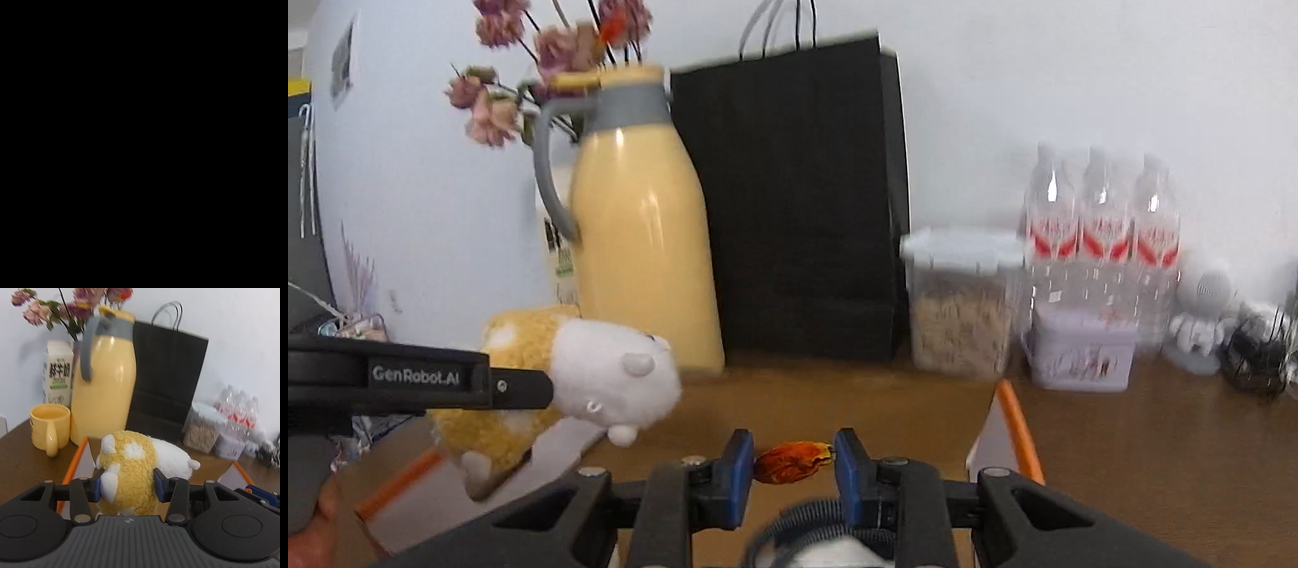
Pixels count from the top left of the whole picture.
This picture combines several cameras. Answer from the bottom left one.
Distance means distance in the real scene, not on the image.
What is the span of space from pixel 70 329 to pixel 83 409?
25.7 cm

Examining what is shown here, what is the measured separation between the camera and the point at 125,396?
33.8 centimetres

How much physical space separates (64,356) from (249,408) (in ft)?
2.135

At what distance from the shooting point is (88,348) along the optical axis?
23.6cm

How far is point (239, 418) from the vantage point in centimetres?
51.0

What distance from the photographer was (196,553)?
39 millimetres

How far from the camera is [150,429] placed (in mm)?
478

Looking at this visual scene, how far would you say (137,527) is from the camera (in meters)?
0.054

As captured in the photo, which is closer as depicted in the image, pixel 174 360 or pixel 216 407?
pixel 174 360

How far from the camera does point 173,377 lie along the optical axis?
0.419 m

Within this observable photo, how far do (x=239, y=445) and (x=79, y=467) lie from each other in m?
0.494

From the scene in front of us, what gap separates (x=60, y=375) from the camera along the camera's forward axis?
0.374 metres

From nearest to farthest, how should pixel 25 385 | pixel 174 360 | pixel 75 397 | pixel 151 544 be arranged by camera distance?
pixel 151 544
pixel 75 397
pixel 174 360
pixel 25 385

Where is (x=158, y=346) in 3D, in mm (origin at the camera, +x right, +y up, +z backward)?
(54, 221, -395)

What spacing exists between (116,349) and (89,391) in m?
0.097

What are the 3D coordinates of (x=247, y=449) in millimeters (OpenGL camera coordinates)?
(454, -86, -566)

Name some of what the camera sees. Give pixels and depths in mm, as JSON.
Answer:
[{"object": "yellow mug", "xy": [50, 425], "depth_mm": 271}, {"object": "milk carton", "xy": [58, 372], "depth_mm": 366}, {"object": "orange-edged cardboard box", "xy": [72, 467], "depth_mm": 192}, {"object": "yellow thermos jug", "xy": [103, 383], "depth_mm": 294}, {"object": "black paper bag", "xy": [166, 379], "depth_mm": 423}]
